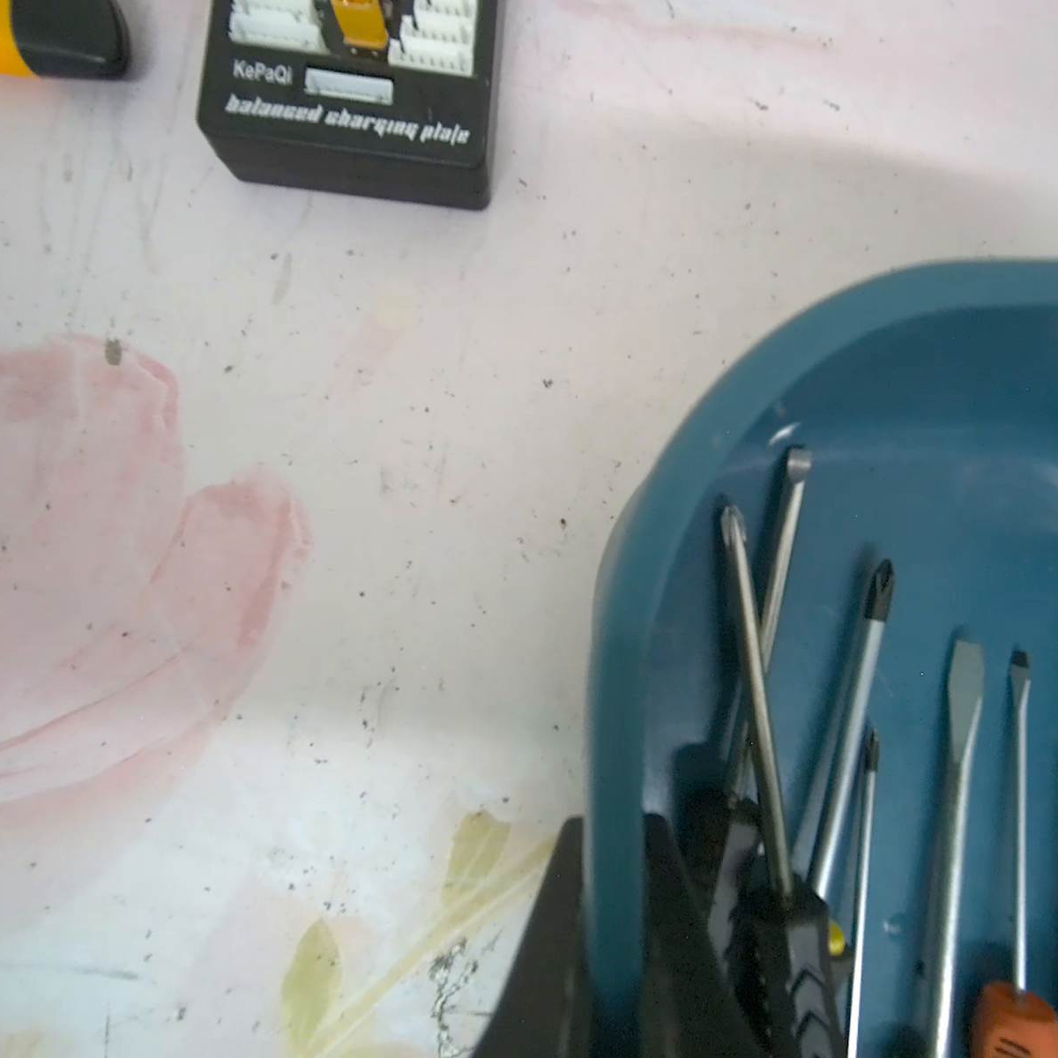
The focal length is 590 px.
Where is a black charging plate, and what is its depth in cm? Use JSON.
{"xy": [351, 108], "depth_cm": 14.4}
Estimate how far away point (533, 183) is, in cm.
16.4
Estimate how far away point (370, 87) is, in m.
0.145
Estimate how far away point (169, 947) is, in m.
0.136
